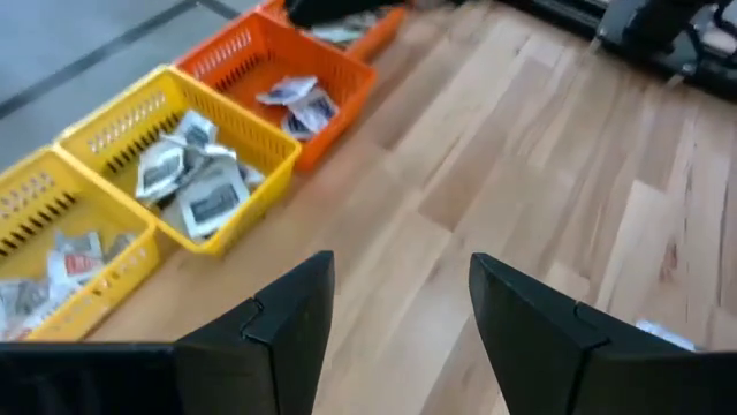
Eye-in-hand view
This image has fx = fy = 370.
(1) For this image, is the surface at (509, 210) less than 70 cm away from the camera?
Solution: yes
(2) Range to the surface at (423, 236)?
Solution: 32.9 cm
(3) Of the surface at (582, 68) and the surface at (460, 196), which lies nearer to the camera?
Solution: the surface at (460, 196)
